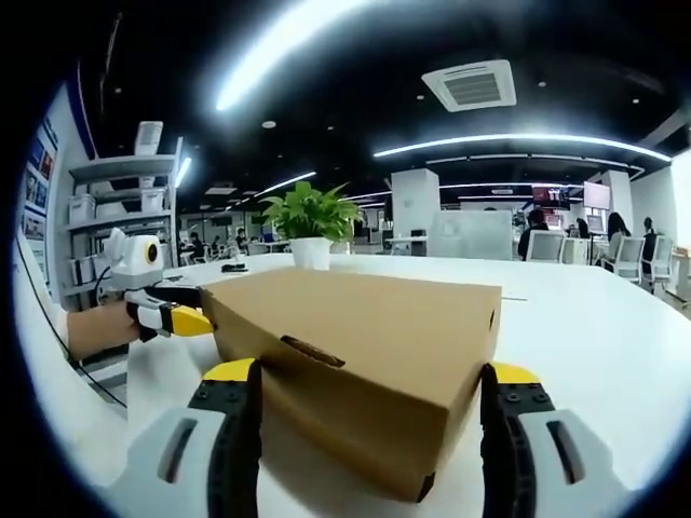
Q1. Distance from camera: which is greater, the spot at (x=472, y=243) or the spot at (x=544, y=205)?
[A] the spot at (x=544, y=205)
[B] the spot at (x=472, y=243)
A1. A

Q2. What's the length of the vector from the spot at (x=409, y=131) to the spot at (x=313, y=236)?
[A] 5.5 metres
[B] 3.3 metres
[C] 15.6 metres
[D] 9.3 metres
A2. B

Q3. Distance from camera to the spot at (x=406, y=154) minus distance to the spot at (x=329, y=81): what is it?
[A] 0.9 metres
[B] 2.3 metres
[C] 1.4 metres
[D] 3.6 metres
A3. B

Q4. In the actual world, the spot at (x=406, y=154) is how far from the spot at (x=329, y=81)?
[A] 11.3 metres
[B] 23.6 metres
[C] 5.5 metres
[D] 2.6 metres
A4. D

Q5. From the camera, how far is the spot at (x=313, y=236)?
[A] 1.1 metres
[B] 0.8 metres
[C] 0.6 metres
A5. B

